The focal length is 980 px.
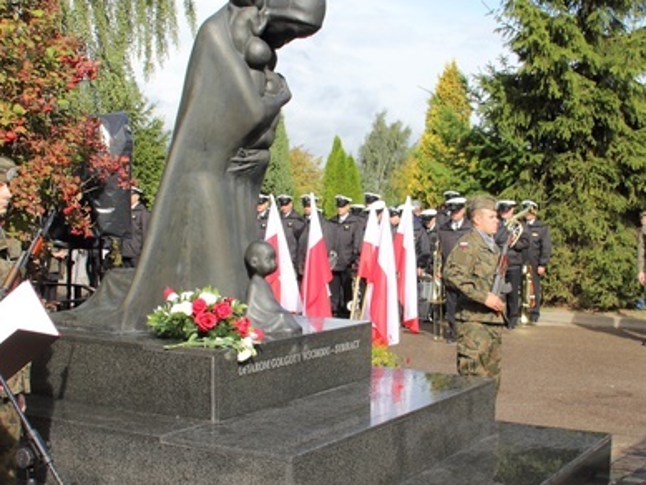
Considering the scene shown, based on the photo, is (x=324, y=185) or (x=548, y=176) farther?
(x=324, y=185)

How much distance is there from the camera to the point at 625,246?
61.7 feet

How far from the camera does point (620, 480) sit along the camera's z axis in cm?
678

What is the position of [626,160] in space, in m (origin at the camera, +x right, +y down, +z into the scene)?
(5.74, -1.55, 18.64)

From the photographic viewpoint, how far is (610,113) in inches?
735

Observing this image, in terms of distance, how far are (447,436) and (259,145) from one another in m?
2.19

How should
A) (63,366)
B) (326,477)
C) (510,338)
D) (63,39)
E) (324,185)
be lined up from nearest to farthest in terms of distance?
1. (326,477)
2. (63,366)
3. (63,39)
4. (510,338)
5. (324,185)

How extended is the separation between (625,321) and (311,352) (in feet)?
41.7

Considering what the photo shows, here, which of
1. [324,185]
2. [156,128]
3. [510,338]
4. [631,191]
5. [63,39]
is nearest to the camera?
[63,39]

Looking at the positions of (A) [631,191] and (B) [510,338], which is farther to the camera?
(A) [631,191]

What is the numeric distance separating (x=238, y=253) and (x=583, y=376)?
255 inches

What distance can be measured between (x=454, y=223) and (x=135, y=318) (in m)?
10.2

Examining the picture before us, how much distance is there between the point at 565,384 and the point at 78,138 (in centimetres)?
590

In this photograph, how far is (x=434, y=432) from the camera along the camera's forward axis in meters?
5.85

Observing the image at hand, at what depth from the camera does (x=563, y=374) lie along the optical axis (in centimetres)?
1159

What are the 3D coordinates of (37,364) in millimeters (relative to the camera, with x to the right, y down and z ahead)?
(-1739, 744, 5971)

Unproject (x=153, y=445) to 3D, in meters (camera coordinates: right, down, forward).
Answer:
(-0.86, 1.03, 4.94)

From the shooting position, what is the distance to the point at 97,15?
21.7m

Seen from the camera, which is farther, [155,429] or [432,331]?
[432,331]

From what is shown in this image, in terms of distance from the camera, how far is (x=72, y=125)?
8.61 m

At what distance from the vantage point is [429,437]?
5792 millimetres

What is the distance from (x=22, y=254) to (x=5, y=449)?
921 mm

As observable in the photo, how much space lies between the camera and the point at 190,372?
210 inches
